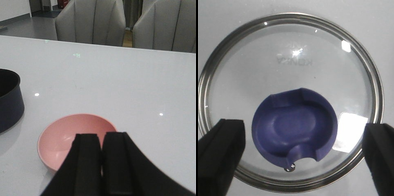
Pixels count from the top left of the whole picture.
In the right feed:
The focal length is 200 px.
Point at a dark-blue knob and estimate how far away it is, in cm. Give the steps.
Pixel: (294, 127)
Opposite edges: (252, 138), (336, 119)
Apparent size = sqrt((336 - 252)**2 + (138 - 119)**2) = 86 px
Actual size ~ 6.2 cm
Distance = focal length * actual size / apparent size = 200 * 6.2 / 86 = 14.4 cm
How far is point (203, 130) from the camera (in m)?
0.191
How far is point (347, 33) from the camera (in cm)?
19.0
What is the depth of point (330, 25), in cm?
18.8
